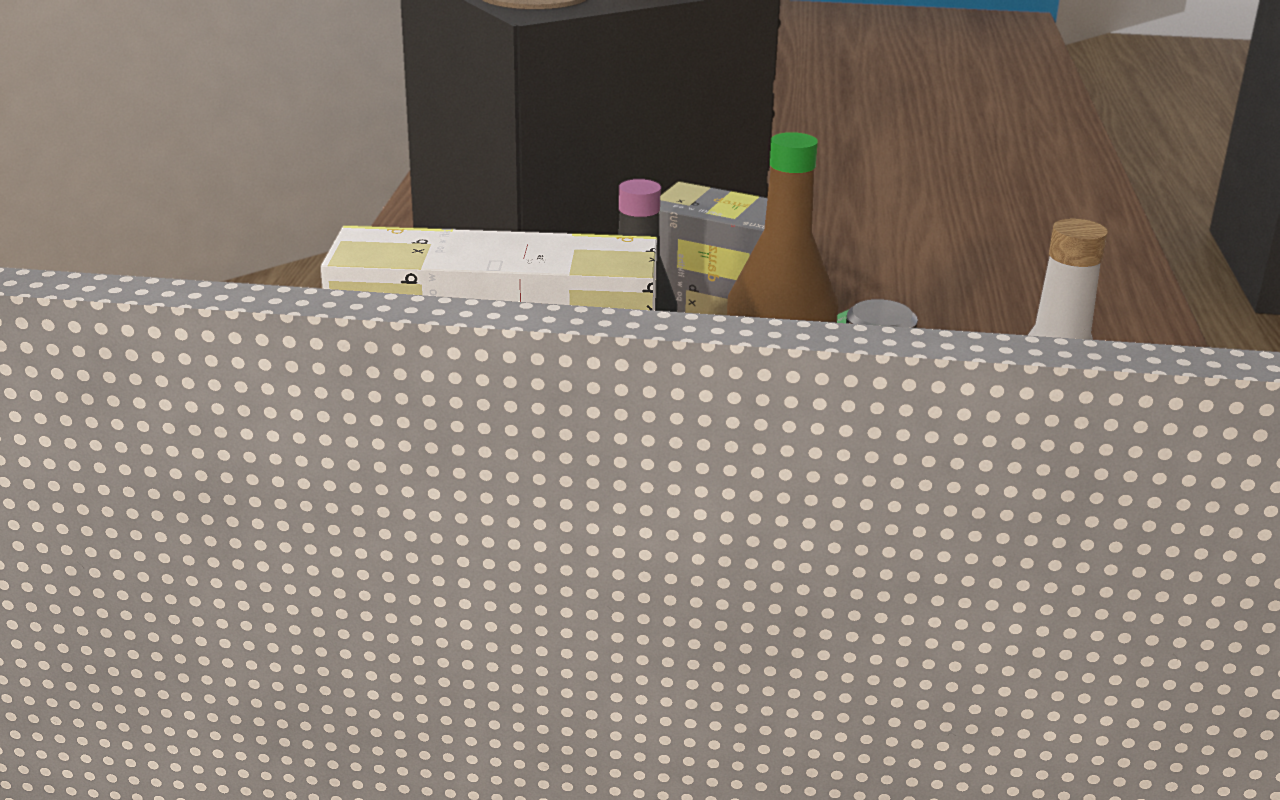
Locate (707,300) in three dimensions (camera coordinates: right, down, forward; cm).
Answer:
(5.5, -8.1, 123.7)

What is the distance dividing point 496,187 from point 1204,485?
99.3cm

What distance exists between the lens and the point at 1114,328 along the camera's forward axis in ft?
4.72

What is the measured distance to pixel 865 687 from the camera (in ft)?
1.67

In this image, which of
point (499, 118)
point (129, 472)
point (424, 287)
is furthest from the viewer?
point (499, 118)

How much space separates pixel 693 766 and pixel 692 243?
2.398 feet

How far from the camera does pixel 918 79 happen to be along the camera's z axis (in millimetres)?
2116

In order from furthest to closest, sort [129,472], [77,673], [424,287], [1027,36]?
1. [1027,36]
2. [424,287]
3. [77,673]
4. [129,472]

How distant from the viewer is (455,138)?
1.43m

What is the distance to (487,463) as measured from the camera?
483 millimetres

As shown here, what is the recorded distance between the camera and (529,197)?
135.0cm

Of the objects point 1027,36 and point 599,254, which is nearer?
point 599,254

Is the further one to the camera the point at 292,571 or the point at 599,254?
the point at 599,254

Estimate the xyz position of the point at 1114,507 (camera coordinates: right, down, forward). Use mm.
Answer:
(145, 33, 465)

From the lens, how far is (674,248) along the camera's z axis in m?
1.23

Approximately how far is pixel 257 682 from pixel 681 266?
74.5 centimetres

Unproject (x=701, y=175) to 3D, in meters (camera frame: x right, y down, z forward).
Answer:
(0.058, -0.213, 1.441)

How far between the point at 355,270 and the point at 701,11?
0.62 meters

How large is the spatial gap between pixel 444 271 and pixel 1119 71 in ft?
14.82

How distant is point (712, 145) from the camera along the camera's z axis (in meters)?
1.43

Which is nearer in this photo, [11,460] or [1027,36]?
[11,460]

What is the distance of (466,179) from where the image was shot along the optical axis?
1433 mm

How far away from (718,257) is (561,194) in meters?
0.21
